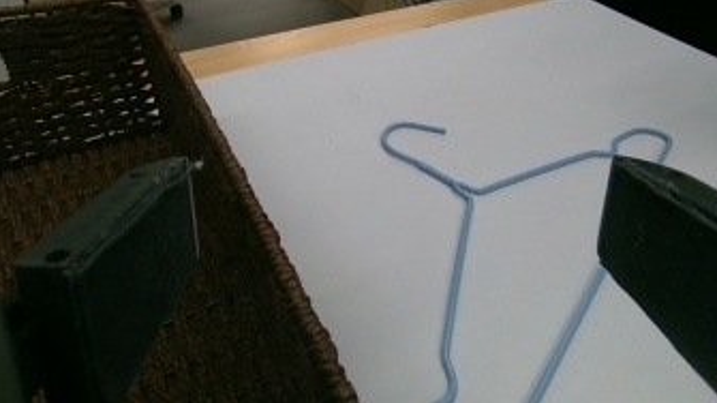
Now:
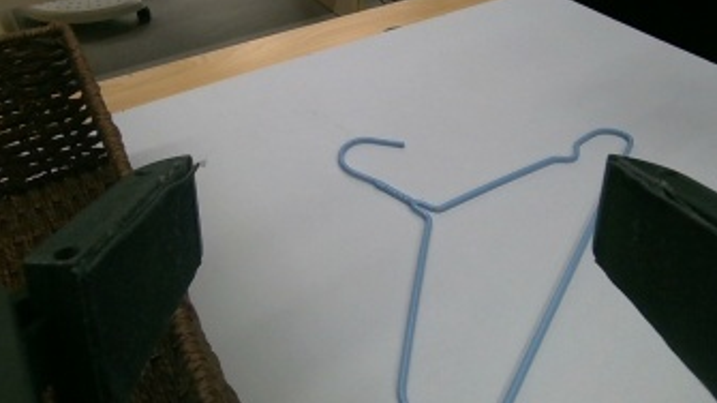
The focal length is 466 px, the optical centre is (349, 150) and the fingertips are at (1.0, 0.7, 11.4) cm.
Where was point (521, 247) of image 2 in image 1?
[560, 232]
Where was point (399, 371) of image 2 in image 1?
[442, 338]
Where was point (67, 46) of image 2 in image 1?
[140, 10]
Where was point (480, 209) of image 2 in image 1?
[520, 194]
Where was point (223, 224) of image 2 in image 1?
[276, 193]
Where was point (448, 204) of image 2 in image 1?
[490, 188]
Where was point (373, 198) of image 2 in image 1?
[416, 178]
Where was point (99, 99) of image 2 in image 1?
[177, 63]
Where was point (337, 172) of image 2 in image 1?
[380, 152]
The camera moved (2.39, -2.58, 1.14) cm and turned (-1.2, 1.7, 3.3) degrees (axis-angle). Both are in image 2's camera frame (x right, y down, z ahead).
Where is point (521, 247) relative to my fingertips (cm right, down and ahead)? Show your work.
In image 1: (560, 232)
Lens distortion: small
Without the rotation = (560, 232) rotated by (1.2, -1.7, -3.3) degrees = (547, 209)
Shift in y = 209 - 247 = -38 px
Pixels from centre = 209 - 150 = 59 px
Depth = (focal length × move down - pixels from centre × move ahead) / shift = (466 × (-2.58) - 59 × 1.14) / (-38) = (-1202.28 - 67.26) / (-38) = -1269.54 / (-38) = 33.4 cm
Right of the camera = (x - centre x) × depth / focal length = (521 - 349) × 33.4 / 466 = 12.3 cm
Down from the camera = (y - centre y) × depth / focal length = (247 - 150) × 33.4 / 466 = 7.0 cm
From the fingertips = (right, down, depth) - fingertips = (12.3, 7.0, 33.4) - (1.0, 0.7, 11.4) = (11.3, 6.3, 22.0) cm
Between the fingers? no
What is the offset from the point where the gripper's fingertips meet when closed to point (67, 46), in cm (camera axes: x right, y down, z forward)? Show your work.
In image 1: (140, 10)
Lens distortion: small
Without the rotation = (140, 10) rotated by (1.2, -1.7, -3.3) degrees = (114, 10)
Shift in x = 114 - 67 = 47 px
Pixels from centre = 114 - 349 = -235 px
Depth = (focal length × move right - pixels from centre × move ahead) / shift = (466 × 2.39 - (-235) × 1.14) / 47 = (1113.74 - (-267.9)) / 47 = 1381.64 / 47 = 29.4 cm
Right of the camera ≈ -18.0 cm
Down from the camera ≈ -6.6 cm
From the fingertips = (right, down, depth) - fingertips = (-18.0, -6.6, 29.4) - (1.0, 0.7, 11.4) = (-19.0, -7.3, 18.0) cm
Between the fingers? no
